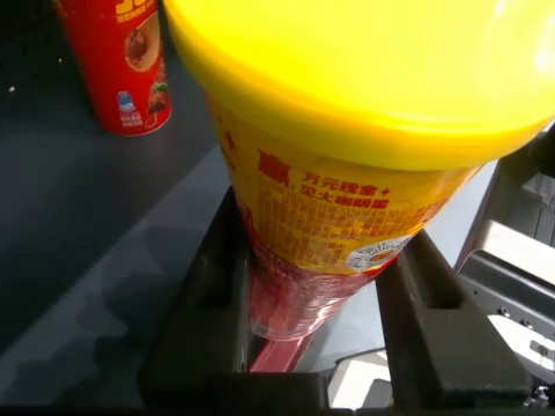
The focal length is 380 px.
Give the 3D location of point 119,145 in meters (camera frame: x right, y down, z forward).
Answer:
(-0.132, -0.053, 0.315)

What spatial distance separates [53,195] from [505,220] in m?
0.464

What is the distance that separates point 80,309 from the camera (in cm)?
24.0

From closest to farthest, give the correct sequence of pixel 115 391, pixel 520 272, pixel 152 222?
pixel 115 391
pixel 152 222
pixel 520 272

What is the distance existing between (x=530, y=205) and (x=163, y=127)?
0.429 metres

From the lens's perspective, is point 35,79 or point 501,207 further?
point 501,207

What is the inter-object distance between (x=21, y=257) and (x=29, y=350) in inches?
2.57

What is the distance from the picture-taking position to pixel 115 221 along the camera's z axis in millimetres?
277

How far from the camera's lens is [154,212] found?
28.6 cm

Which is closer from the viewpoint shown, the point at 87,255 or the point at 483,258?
the point at 87,255

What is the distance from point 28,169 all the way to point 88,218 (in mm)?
68

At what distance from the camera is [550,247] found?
1.371ft

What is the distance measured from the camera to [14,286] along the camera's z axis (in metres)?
0.242

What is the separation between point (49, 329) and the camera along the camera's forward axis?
0.231m

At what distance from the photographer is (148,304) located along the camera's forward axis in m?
0.248

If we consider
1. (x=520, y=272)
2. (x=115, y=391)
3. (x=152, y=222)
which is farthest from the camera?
(x=520, y=272)

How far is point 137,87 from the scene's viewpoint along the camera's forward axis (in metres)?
0.290

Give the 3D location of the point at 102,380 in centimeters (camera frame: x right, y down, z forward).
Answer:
(-10.4, 10.2, 22.0)

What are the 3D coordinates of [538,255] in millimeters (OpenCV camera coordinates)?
(288, 53, 410)

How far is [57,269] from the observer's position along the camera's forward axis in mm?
252

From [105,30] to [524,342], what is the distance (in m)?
0.450

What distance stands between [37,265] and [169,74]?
0.218 metres
